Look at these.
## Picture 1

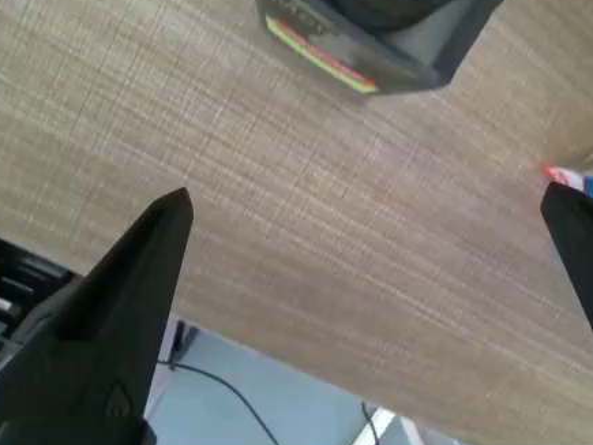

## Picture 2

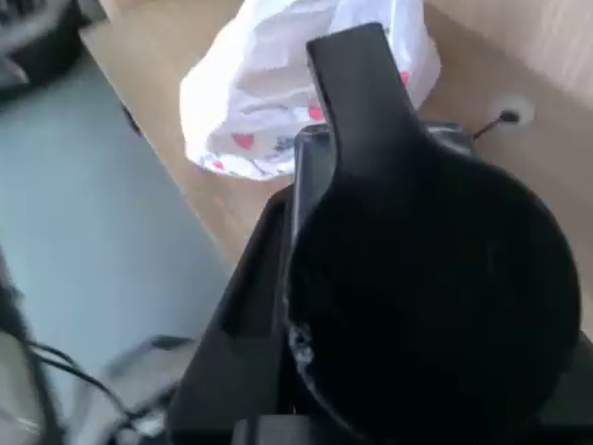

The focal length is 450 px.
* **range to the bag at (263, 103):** 61.2cm.
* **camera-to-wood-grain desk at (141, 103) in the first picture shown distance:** 20.6cm.
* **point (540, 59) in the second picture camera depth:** 55.5cm.
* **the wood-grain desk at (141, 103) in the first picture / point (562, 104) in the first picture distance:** 20.4cm.
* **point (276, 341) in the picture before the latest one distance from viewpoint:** 24.1cm.
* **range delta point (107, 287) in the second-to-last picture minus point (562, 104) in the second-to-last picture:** -12.8cm.
